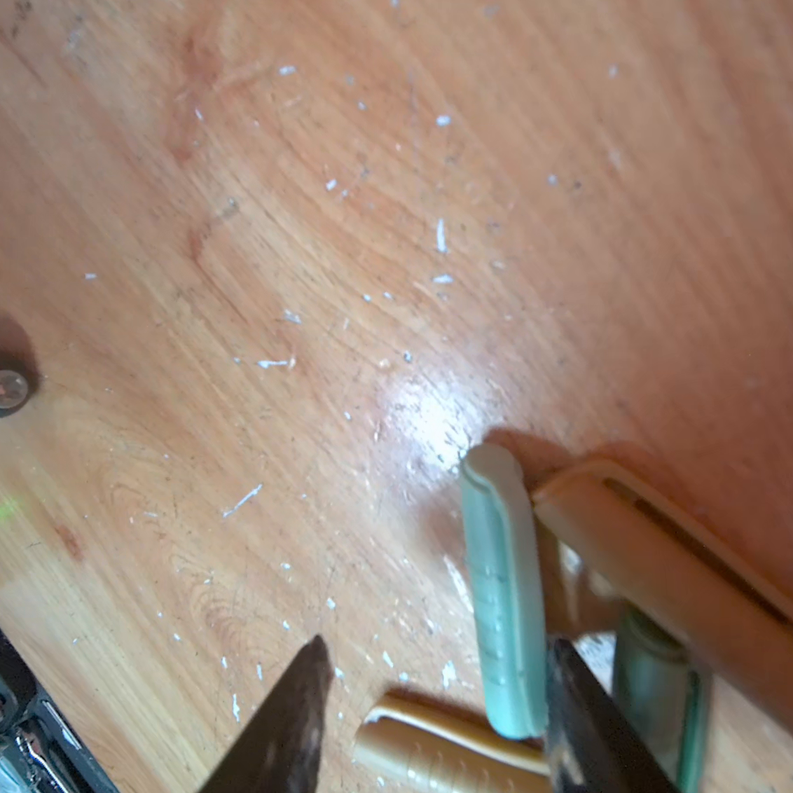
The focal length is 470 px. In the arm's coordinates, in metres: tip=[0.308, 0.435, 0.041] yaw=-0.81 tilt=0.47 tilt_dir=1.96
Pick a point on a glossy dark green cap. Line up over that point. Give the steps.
Glossy dark green cap: at (659, 688)
Where the gripper would land: (467, 601)
Offset right in the image ≈ 0.041 m
Offset up in the image ≈ 0.004 m
Image right, in the arm's axes = (cos(yaw), sin(yaw)) = (cos(-0.81), sin(-0.81)) = (0.689, -0.724)
Image up, in the arm's axes = (-sin(yaw), cos(yaw)) = (0.724, 0.689)
Move = offset right × image right + offset up × image up = 0.041 × (0.689, -0.724) + 0.004 × (0.724, 0.689) = (0.031, -0.027) m
New position = tip + move = (0.308, 0.435) + (0.031, -0.027) = (0.339, 0.408) m
Length of the move = √(0.031² + (-0.027)²) = 0.041 m
Lined up before the move (within 0.02 m)? 0.041 ≥ 0.02, so no
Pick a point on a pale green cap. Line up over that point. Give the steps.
Pale green cap: at (499, 595)
Where the gripper would land: (467, 601)
Offset right in the image ≈ 0.012 m
Offset up in the image ≈ 0.015 m
Image right, in the arm's axes = (cos(yaw), sin(yaw)) = (cos(-0.81), sin(-0.81)) = (0.689, -0.724)
Image up, in the arm's axes = (-sin(yaw), cos(yaw)) = (0.724, 0.689)
Move = offset right × image right + offset up × image up = 0.012 × (0.689, -0.724) + 0.015 × (0.724, 0.689) = (0.019, 0.002) m
New position = tip + move = (0.308, 0.435) + (0.019, 0.002) = (0.327, 0.437) m
Length of the move = √(0.019² + 0.002²) = 0.019 m
Lined up before the move (within 0.02 m)? 0.019 < 0.02, so yes
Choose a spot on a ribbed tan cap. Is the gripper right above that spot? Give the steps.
Ribbed tan cap: at (450, 769)
Where the gripper would land: (467, 601)
Offset right in the image ≈ -0.001 m
Offset up in the image ≈ -0.042 m
Image right, in the arm's axes = (cos(yaw), sin(yaw)) = (cos(-0.81), sin(-0.81)) = (0.689, -0.724)
Image up, in the arm's axes = (-sin(yaw), cos(yaw)) = (0.724, 0.689)
Move = offset right × image right + offset up × image up = -0.001 × (0.689, -0.724) + (-0.042) × (0.724, 0.689) = (-0.031, -0.028) m
New position = tip + move = (0.308, 0.435) + (-0.031, -0.028) = (0.277, 0.407) m
Length of the move = √((-0.031)² + (-0.028)²) = 0.042 m
Lined up (within 0.02 m)? 0.042 ≥ 0.02, so no
